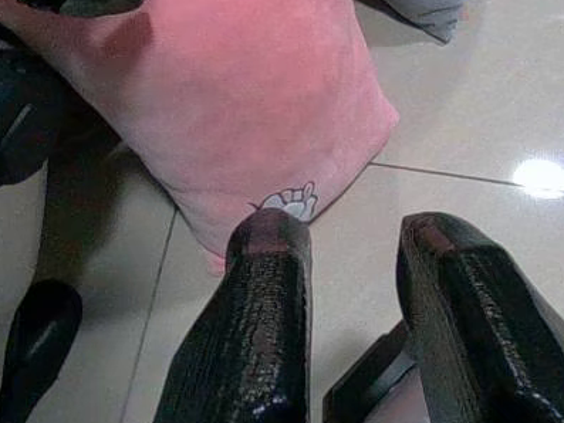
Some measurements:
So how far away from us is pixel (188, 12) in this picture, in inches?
14.2
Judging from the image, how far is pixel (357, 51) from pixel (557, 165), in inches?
11.1
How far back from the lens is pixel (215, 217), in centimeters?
54.6
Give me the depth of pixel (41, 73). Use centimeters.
37.2
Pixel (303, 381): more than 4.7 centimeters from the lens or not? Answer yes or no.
yes
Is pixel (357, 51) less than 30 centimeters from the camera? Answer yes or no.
no
